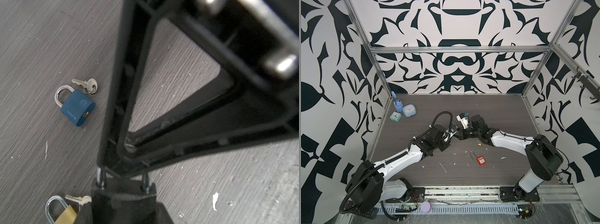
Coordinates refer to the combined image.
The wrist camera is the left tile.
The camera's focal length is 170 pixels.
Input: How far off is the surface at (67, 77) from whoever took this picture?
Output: 10.0in
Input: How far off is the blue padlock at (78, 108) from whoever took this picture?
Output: 8.7in
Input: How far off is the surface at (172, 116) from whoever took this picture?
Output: 3.1in
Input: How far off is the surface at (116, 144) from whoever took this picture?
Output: 2.7in
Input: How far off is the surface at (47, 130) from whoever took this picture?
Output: 9.1in
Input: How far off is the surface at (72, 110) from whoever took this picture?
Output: 8.7in
